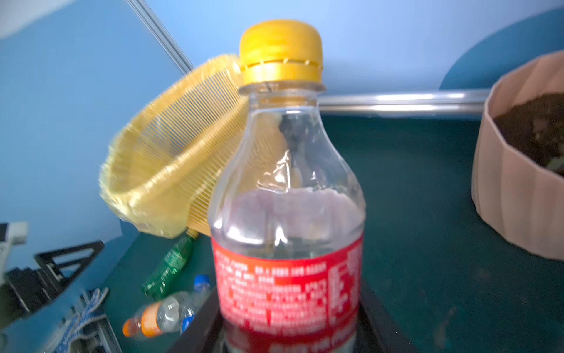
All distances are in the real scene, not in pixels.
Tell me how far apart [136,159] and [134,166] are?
1.9 centimetres

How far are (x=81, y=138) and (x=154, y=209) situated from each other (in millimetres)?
539

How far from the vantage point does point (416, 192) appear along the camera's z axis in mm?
384

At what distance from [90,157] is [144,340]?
47.2 centimetres

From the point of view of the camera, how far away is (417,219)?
0.358 metres

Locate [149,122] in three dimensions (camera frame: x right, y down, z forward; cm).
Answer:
(-25.8, -7.1, 38.0)

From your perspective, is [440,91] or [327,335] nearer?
[327,335]

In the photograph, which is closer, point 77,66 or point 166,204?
point 166,204

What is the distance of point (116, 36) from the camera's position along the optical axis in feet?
1.898

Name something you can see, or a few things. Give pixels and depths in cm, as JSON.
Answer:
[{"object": "peach flower pot", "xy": [518, 189], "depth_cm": 20.9}]

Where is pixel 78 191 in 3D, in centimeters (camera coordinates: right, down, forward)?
(-57.9, 7.8, 55.9)

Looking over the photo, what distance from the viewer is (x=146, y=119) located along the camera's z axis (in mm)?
377

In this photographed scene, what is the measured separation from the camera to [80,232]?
0.577 m

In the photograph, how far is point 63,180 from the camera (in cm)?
53.3

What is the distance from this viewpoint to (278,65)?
0.205ft

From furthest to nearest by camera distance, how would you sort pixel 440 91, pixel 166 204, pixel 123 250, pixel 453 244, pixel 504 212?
pixel 123 250 → pixel 440 91 → pixel 453 244 → pixel 504 212 → pixel 166 204

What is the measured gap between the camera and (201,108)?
41.9cm

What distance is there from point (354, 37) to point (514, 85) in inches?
10.38
